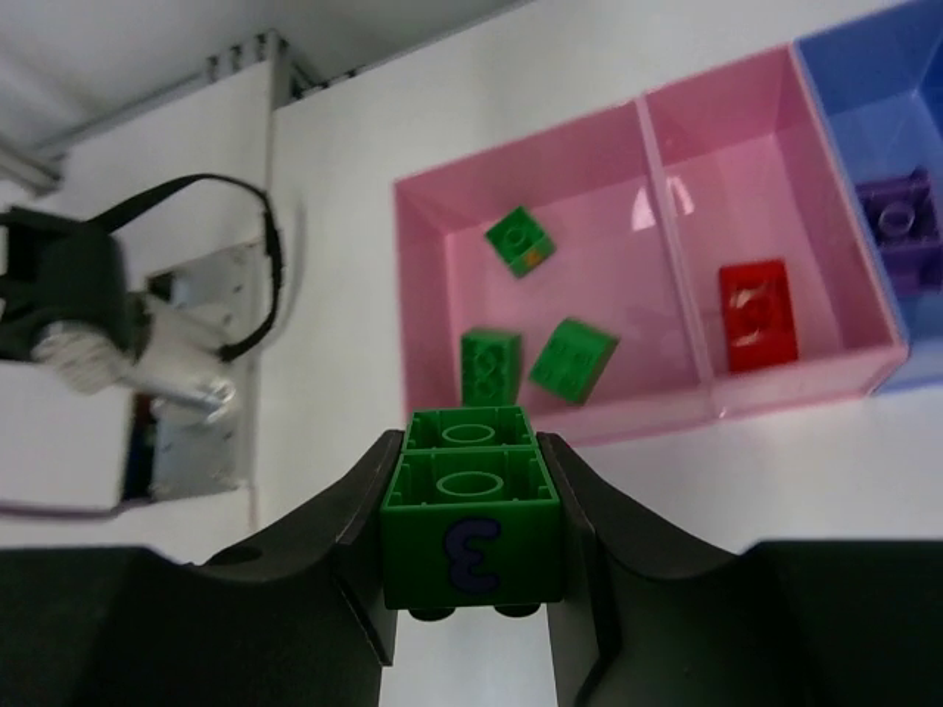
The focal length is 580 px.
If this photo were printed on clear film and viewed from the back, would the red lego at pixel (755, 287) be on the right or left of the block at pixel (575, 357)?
left
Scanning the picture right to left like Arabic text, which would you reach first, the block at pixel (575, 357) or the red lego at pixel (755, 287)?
the red lego
